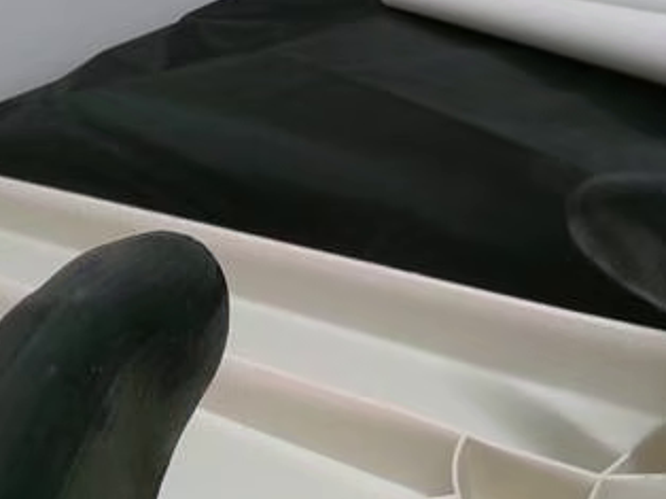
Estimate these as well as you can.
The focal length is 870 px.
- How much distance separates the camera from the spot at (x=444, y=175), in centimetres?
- 37.0 cm from the camera.
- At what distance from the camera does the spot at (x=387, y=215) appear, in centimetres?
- Depth: 35.3 cm.
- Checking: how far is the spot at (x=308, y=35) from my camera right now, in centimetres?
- About 52.9 cm.
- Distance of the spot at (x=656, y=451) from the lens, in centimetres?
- Close to 21.3 cm.
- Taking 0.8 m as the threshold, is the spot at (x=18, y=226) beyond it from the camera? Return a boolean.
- False
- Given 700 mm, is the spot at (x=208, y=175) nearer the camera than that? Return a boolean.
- True
